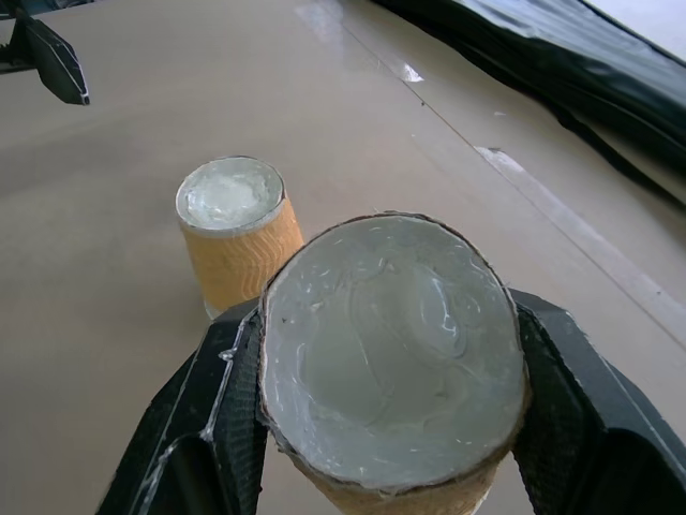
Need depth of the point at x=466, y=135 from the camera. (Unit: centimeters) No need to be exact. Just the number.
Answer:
34
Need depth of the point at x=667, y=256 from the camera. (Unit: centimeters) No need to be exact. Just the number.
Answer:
26
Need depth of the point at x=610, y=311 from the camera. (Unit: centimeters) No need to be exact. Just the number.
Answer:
24
